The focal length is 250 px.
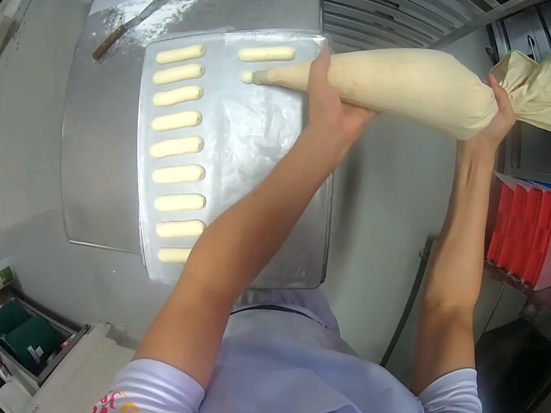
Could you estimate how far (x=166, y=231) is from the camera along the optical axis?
39.8cm

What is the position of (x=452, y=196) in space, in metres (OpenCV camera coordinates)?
(0.256, -0.016, 0.286)

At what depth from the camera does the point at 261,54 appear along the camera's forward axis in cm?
34.5

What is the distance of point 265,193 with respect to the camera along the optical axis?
0.270 meters

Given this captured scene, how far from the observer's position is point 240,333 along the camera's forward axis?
1.058 ft

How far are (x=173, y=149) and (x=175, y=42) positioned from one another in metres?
0.203

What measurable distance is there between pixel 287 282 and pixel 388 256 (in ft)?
3.312

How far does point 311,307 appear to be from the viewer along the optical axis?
53.4 cm

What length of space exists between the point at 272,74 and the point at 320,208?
23.3 centimetres

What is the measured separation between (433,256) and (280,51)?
401 mm

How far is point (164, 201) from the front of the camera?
386 mm

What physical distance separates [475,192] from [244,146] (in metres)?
0.351

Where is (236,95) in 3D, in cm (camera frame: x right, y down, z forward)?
(-6.3, -18.0, 36.6)

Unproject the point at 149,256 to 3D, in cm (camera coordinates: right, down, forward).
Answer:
(-23.5, 9.3, 40.8)

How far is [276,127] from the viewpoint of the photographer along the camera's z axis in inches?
14.89

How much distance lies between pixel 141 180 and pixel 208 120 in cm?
15.6

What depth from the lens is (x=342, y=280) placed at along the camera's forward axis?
1.400 m

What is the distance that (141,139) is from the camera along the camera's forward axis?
1.200ft
